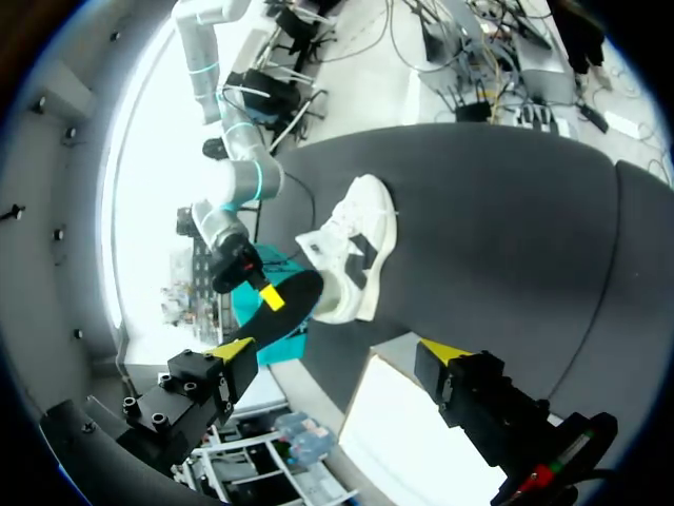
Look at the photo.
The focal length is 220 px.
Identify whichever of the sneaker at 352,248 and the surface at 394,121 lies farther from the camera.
The surface at 394,121

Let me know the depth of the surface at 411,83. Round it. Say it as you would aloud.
One hundred nine centimetres

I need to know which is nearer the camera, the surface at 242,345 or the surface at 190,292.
The surface at 242,345

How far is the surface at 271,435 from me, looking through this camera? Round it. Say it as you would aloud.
One hundred ninety-six centimetres

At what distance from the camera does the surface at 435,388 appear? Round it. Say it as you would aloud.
Eight centimetres

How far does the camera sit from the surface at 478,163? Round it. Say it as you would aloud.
Twenty-six centimetres

